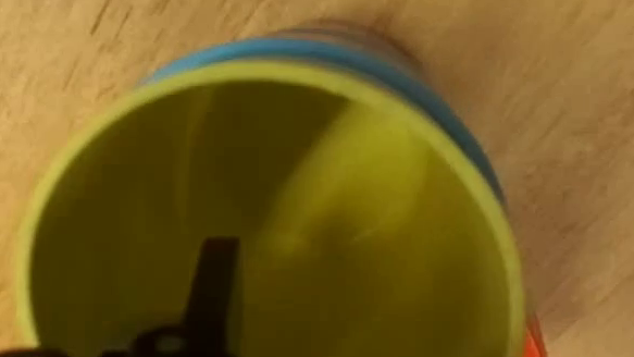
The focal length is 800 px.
Prompt: What's the depth to the point at <625, 268>? Report lengths in m.
Response: roughly 0.223 meters

Prompt: Give the depth of the point at <394, 225> relative to the camera. Report lengths in m.
Response: roughly 0.207 meters

Prompt: How long would a straight line from the point at <625, 268> to the point at <219, 288> be? Report lengths in m.
Response: roughly 0.134 meters

Prompt: is the point at <551, 102> closer than 0.097 meters to the camera
Reply YES or NO.
Response: NO

Prompt: Report the point-to-point distance between the point at <417, 265> and the point at <394, 225>. Report lengths in m.
Response: roughly 0.021 meters

